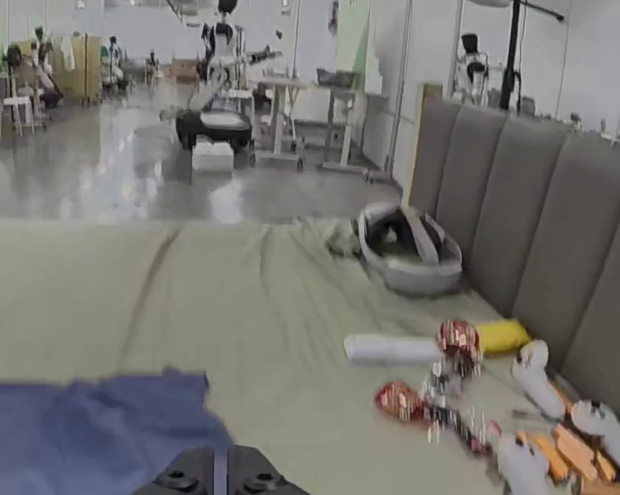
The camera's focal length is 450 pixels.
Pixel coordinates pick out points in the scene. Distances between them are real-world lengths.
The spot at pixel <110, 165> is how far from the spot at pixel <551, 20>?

8.32 metres

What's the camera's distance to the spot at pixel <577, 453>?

0.47 metres

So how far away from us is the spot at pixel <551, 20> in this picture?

7.25 metres

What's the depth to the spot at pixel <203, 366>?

0.56 metres

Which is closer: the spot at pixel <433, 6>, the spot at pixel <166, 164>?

the spot at pixel <433, 6>

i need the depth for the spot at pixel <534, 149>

0.70 metres

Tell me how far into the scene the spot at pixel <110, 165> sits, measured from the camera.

3.49 metres

